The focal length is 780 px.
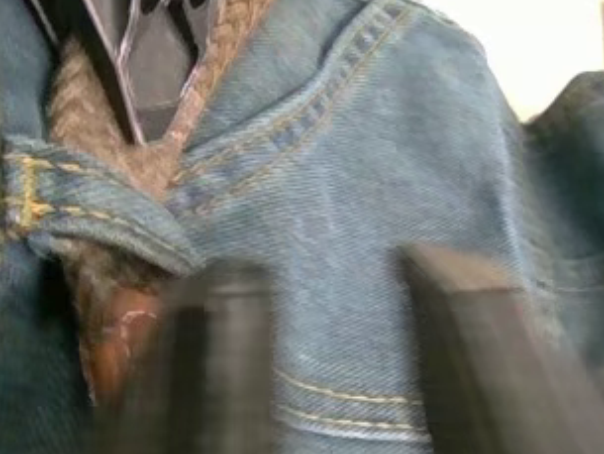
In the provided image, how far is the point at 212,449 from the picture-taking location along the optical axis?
0.210ft

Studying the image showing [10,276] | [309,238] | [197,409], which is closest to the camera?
[197,409]

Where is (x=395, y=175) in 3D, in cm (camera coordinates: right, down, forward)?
(2.4, -1.3, 20.0)

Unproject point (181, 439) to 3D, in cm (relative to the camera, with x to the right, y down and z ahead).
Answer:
(-1.0, 1.8, 6.5)

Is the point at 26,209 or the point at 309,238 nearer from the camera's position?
the point at 26,209

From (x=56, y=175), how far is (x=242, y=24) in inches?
2.31

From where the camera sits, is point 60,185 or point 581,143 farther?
point 581,143

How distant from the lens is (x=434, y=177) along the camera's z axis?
0.692 ft

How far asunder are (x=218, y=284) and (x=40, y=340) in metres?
0.032

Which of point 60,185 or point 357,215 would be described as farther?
point 357,215

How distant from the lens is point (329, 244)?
6.75 inches

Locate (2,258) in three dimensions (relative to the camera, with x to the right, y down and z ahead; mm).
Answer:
(-40, 4, 101)

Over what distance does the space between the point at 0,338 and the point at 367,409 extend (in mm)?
84

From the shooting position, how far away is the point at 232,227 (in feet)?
0.492

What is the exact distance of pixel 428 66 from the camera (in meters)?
0.229

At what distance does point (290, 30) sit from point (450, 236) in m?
0.067

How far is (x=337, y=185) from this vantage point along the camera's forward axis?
0.181 m

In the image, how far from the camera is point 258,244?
0.153 m

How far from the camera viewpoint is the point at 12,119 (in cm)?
11.0

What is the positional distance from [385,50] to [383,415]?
103mm

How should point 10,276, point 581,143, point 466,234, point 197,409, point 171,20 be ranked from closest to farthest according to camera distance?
1. point 197,409
2. point 10,276
3. point 171,20
4. point 466,234
5. point 581,143

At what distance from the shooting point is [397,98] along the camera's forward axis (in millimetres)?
213
